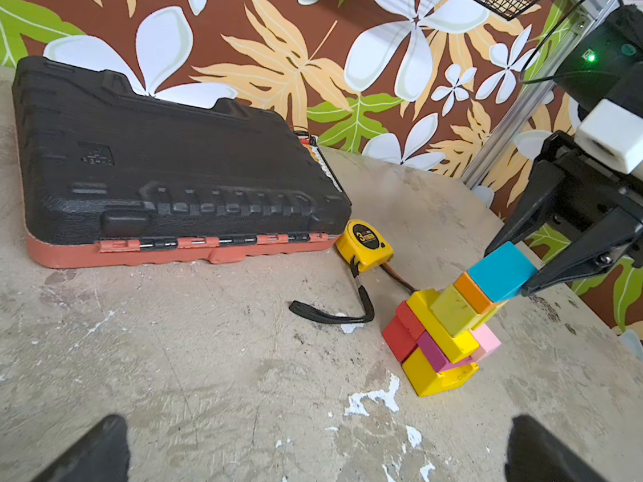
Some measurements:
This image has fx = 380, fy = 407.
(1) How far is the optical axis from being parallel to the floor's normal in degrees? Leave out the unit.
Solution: 58
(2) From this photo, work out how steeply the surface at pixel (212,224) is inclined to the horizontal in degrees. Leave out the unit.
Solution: 78
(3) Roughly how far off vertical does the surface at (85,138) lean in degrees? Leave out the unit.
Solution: 90
